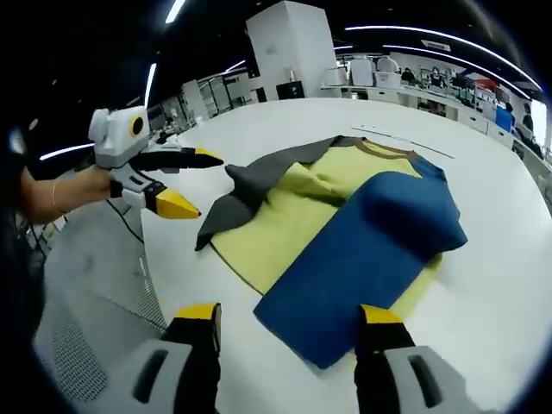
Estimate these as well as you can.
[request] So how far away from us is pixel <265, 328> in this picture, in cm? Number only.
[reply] 14.0
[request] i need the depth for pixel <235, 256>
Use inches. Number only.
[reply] 8.0
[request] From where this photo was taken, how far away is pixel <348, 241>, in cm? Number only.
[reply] 16.4
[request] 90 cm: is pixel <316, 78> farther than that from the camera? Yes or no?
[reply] Yes.
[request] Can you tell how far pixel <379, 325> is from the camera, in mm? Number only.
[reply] 75
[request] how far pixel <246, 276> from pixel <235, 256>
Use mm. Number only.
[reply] 33
